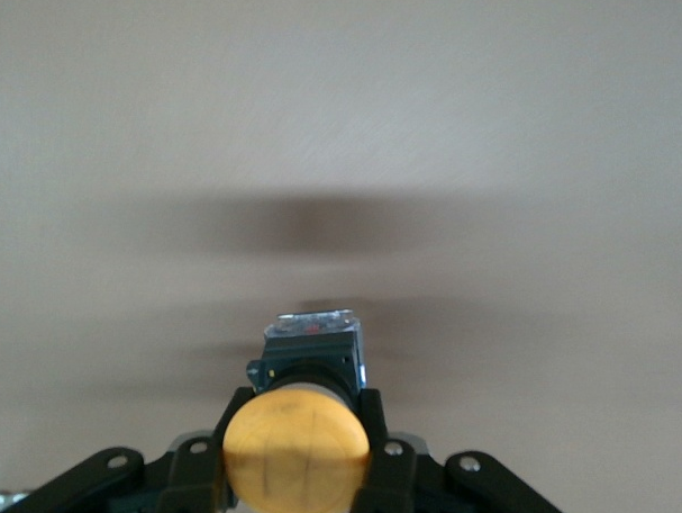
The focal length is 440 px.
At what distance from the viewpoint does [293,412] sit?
10.8 cm

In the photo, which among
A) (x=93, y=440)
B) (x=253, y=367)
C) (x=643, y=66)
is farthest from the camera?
(x=93, y=440)

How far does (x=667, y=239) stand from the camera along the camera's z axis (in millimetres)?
208

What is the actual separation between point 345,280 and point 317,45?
0.357 ft

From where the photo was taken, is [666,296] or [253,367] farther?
[666,296]

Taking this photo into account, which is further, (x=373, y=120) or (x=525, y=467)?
(x=525, y=467)

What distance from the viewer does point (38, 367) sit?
221 mm

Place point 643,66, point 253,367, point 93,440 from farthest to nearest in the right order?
point 93,440, point 643,66, point 253,367

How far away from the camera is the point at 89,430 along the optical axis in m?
0.23

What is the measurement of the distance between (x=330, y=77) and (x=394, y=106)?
0.03 metres

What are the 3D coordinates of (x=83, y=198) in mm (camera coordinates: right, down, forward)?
(-124, -28, 207)

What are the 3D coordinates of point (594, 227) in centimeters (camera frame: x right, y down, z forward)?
(12.2, -1.4, 20.8)

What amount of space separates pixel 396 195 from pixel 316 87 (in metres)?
0.06

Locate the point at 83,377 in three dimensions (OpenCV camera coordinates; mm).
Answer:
(-133, 62, 222)

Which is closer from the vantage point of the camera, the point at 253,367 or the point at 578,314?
the point at 253,367

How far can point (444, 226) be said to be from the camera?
208mm

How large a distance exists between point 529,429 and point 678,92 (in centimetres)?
17.6

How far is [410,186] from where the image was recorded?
0.20 meters

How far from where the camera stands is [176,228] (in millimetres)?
209

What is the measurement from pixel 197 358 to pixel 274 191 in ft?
0.31

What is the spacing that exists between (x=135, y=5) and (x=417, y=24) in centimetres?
12.6

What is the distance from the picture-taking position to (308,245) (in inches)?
8.26

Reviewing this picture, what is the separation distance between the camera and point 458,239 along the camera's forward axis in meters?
0.21
